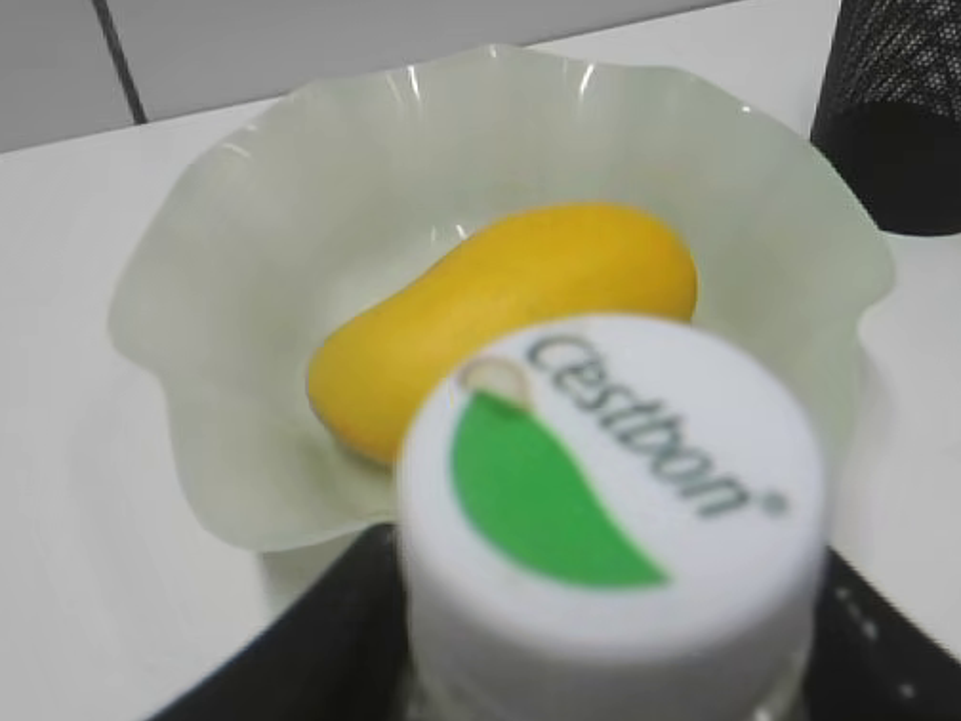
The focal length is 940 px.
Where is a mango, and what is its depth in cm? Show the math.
Position in the image: (578, 258)
Endpoints: (314, 405), (672, 231)
Apparent size = sqrt((672 - 314)^2 + (405 - 231)^2) = 398 px
True size ≈ 11.6 cm
Depth = focal length * true size / apparent size = 940 * 11.6 / 398 = 27.4 cm
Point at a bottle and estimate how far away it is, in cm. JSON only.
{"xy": [613, 491], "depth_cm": 7.5}
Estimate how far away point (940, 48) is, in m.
0.30
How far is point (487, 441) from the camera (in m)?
0.08
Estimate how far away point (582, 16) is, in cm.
46.2
